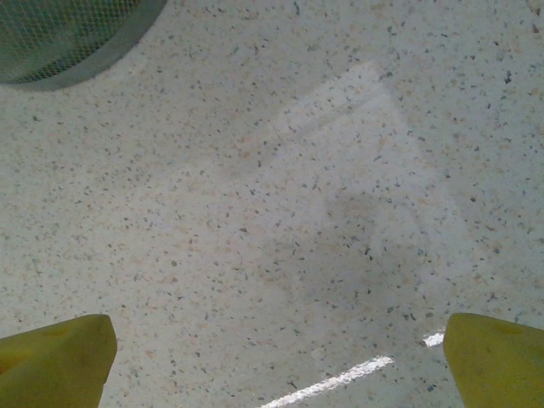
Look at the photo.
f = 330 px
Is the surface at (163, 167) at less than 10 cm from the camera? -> nope
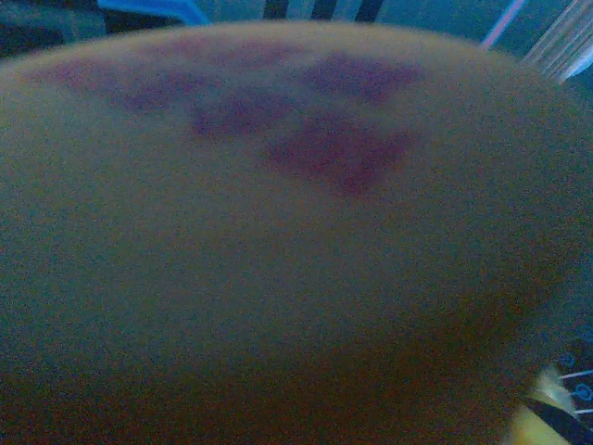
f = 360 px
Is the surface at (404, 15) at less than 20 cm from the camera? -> nope
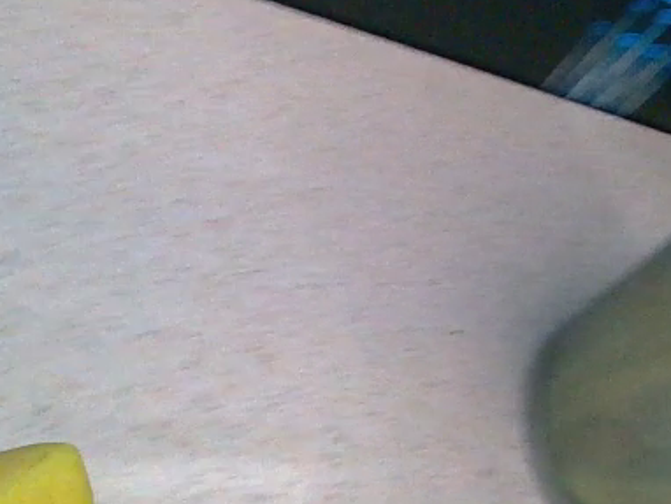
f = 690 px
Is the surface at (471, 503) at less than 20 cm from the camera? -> nope
